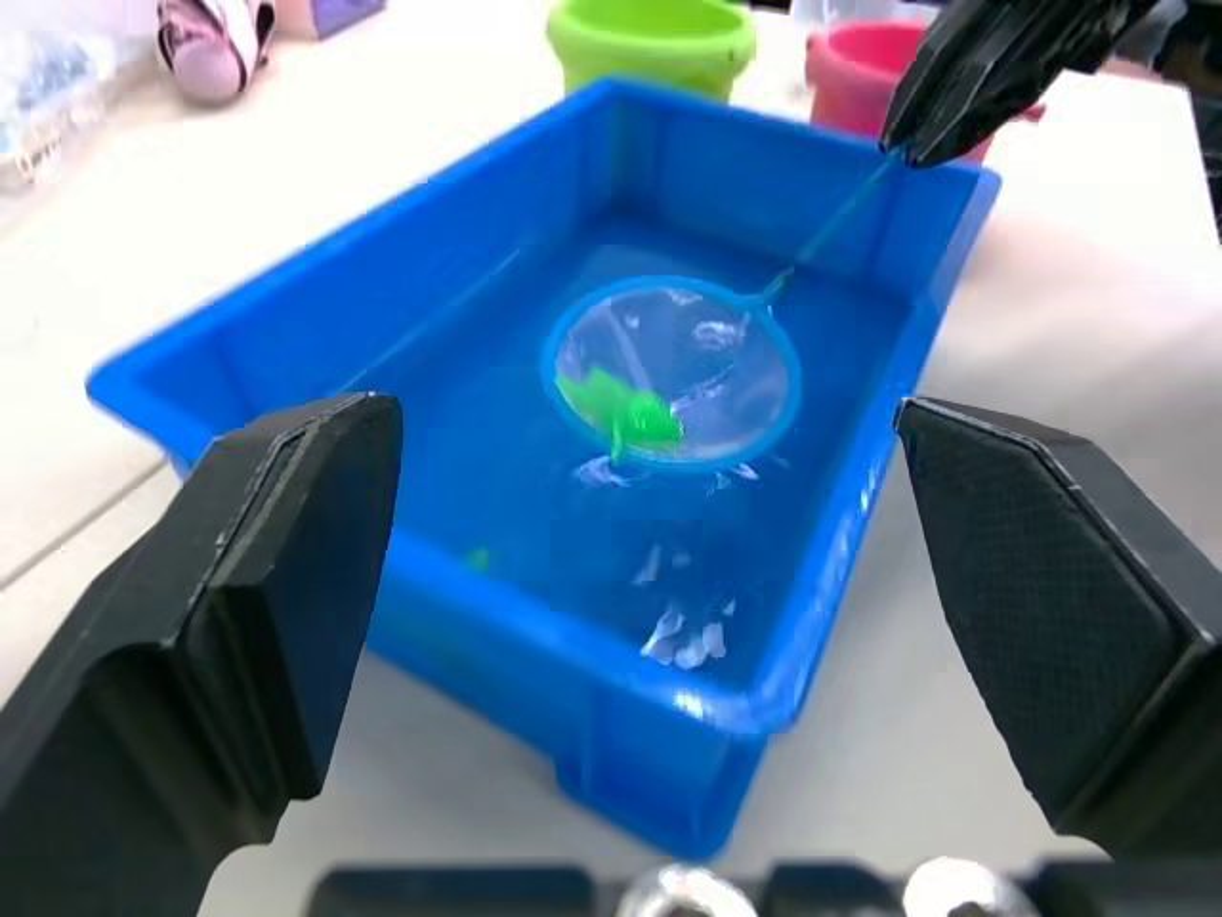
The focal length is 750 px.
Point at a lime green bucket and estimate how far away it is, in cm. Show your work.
Location: (694, 46)
Endpoints: (554, 50), (753, 50)
Size in the image = 753 - 554 = 199 px
Physical size: about 11.2 cm
Depth = focal length * physical size / size in the image = 750 * 11.2 / 199 = 42.2 cm
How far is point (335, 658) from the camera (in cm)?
7.0
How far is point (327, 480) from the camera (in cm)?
6.9
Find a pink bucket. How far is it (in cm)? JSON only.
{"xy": [863, 71], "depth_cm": 38.3}
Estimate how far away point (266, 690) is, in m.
0.061
